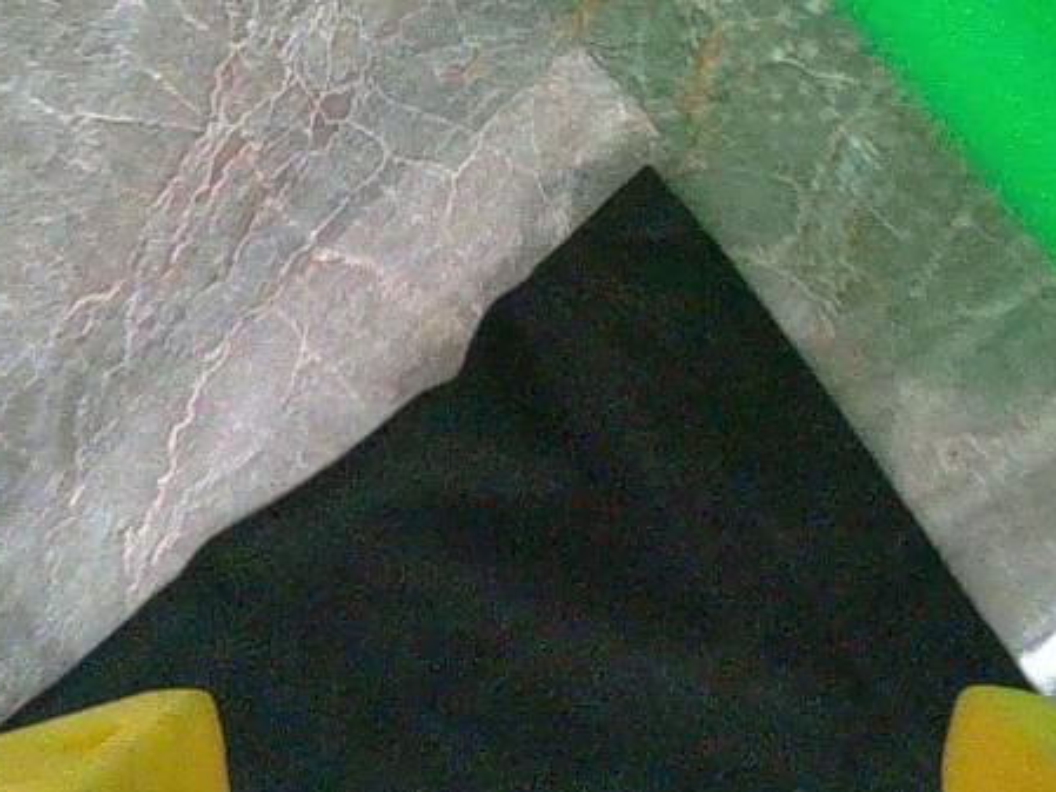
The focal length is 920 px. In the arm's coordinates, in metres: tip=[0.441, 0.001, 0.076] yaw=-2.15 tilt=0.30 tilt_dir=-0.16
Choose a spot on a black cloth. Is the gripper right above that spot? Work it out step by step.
Black cloth: pixel (589, 670)
Going straight down, the gripper lands at: (626, 548)
Error right in the image ≈ -0.006 m
Error up in the image ≈ -0.022 m
Image right, in the arm's axes = (cos(yaw), sin(yaw)) = (cos(-2.15), sin(-2.15)) = (-0.547, -0.837)
Image up, in the arm's axes = (-sin(yaw), cos(yaw)) = (0.837, -0.547)
Move = error right × image right + error up × image up = -0.006 × (-0.547, -0.837) + (-0.022) × (0.837, -0.547) = (-0.015, 0.017) m
New position = tip + move = (0.441, 0.001) + (-0.015, 0.017) = (0.426, 0.018) m
Length of the move = √((-0.015)² + 0.017²) = 0.023 m
Lined up (within 0.02 m)? 0.023 ≥ 0.02, so no
